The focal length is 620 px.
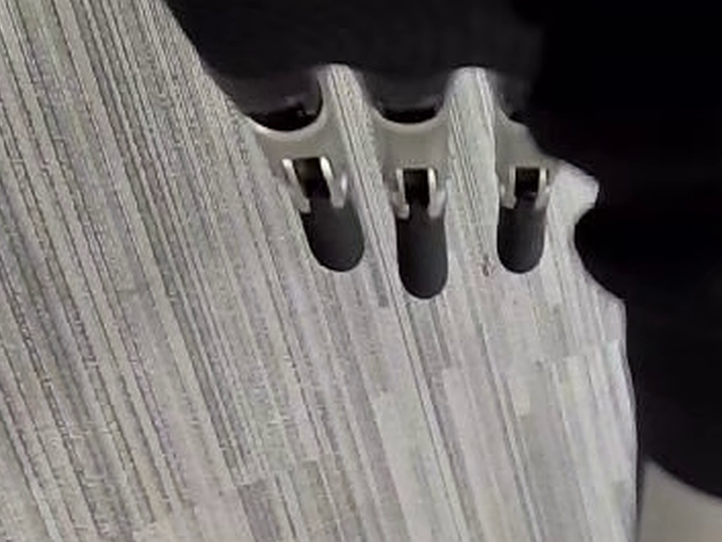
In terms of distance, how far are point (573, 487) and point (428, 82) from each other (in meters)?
0.932

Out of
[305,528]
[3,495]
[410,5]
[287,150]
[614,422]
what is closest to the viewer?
[410,5]

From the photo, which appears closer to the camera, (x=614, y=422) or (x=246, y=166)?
(x=246, y=166)

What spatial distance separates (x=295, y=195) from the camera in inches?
5.85

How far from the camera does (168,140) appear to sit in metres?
0.666

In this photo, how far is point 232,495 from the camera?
0.635 metres

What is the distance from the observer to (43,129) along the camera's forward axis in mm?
609

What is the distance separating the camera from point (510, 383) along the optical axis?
2.816 feet

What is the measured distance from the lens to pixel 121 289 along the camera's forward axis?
62.1cm

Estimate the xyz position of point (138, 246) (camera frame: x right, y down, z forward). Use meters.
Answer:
(-0.200, -0.017, 0.636)

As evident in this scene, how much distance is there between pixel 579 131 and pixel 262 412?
642 millimetres

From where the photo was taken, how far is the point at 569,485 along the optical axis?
884 mm

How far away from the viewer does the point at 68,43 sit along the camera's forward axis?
0.631 metres

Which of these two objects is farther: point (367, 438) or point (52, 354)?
point (367, 438)

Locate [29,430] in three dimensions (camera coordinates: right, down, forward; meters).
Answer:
(-0.272, 0.137, 0.566)

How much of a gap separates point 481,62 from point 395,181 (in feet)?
0.210

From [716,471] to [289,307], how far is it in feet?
2.166

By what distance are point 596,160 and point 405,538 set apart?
29.55 inches

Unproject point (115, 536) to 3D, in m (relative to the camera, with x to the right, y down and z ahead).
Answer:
(-0.218, 0.241, 0.578)

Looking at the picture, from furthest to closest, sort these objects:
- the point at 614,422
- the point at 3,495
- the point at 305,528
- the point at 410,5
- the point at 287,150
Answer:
the point at 614,422, the point at 305,528, the point at 3,495, the point at 287,150, the point at 410,5

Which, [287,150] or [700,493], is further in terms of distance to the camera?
[287,150]

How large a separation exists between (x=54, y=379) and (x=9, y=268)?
9.6cm

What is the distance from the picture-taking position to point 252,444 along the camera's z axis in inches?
25.80
